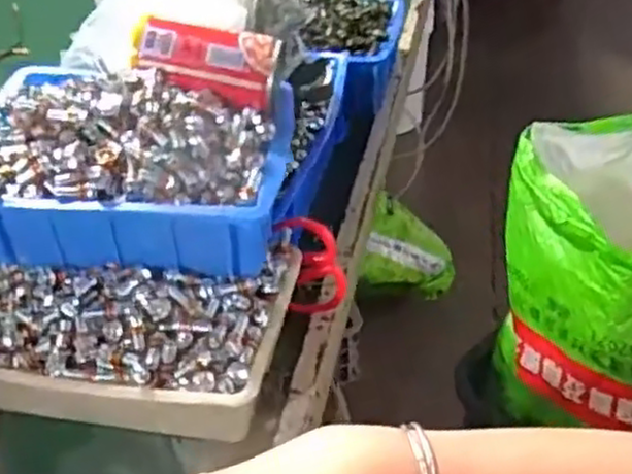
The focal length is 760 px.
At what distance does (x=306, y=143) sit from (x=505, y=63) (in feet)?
5.196

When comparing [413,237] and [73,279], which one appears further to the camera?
[413,237]

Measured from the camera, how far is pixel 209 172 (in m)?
0.560

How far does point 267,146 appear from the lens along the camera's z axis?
58.6 centimetres

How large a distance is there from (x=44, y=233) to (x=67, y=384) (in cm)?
11.5

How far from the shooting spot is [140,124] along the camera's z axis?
56.8cm

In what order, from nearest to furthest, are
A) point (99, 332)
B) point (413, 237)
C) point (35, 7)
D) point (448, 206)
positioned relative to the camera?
point (99, 332) < point (35, 7) < point (413, 237) < point (448, 206)

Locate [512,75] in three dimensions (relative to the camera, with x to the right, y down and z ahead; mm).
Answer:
(555, -454, 2168)

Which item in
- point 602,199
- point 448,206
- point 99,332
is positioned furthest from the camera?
point 448,206

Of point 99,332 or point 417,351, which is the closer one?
point 99,332

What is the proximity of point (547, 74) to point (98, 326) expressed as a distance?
1.921m

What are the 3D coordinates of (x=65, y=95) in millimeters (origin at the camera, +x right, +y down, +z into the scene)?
(-191, -108, 576)

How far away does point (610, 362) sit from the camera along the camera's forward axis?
0.749m

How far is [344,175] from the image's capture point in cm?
89.6

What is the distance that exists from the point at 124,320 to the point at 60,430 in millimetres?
122

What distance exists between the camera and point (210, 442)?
1.886 feet

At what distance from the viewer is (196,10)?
67.7 cm

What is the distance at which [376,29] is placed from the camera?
0.960 m

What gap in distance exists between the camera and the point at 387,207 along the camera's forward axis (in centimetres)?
165.0

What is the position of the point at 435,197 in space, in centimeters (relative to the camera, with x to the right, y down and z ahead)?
(31.2, -10.3, 199.6)

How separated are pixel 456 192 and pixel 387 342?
24.94 inches

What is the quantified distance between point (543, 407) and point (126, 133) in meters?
0.601

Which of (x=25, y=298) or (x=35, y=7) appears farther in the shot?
(x=35, y=7)
